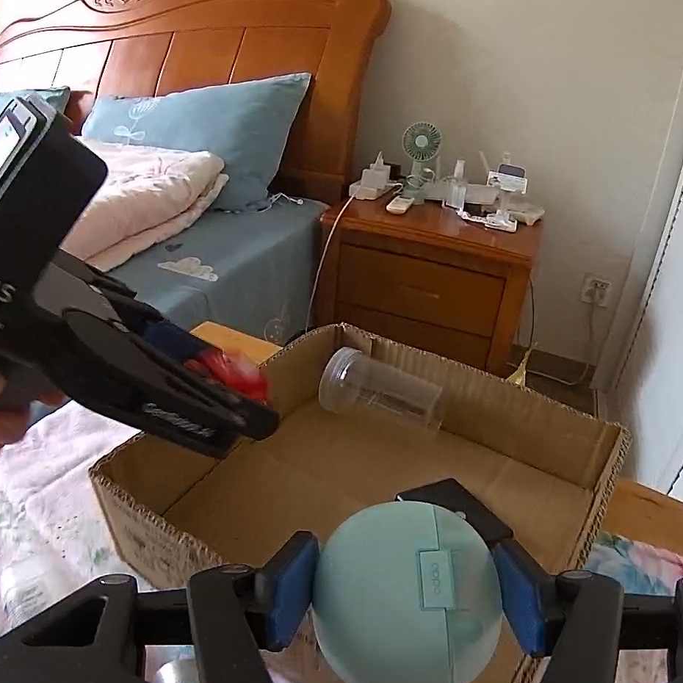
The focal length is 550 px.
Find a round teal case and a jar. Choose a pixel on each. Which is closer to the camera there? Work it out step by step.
Round teal case: pixel (407, 601), depth: about 11.1 cm
Jar: pixel (379, 393), depth: about 40.8 cm
Depths: 11.1 < 40.8
Closer to the camera: round teal case
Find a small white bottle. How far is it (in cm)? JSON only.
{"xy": [26, 590], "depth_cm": 27.4}
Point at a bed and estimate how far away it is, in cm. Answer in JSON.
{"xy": [189, 240], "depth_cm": 99.5}
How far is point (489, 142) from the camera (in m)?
1.315
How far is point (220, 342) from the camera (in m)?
0.533
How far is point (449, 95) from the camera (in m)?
1.265
